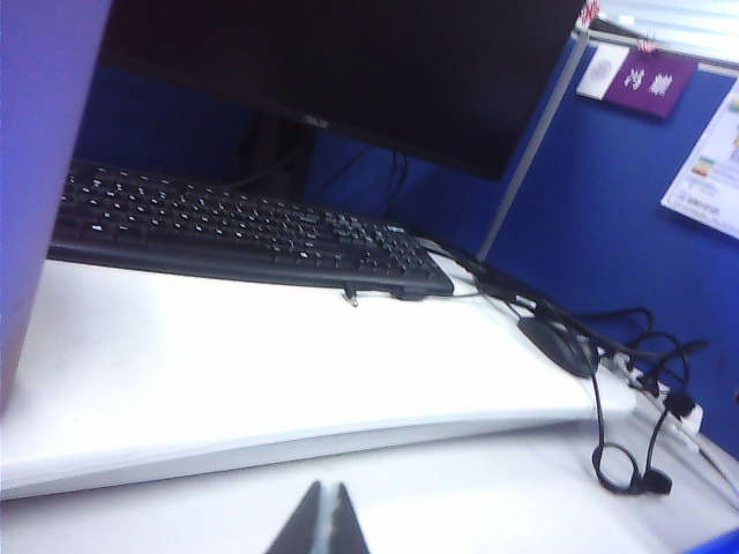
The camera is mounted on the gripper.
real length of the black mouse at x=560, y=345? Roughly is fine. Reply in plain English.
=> That's around 93 mm.
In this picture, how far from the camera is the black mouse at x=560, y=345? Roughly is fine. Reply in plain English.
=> The camera is 559 mm from the black mouse at x=560, y=345.
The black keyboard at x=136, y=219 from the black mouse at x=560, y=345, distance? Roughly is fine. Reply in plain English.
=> Around 429 mm, point to point.
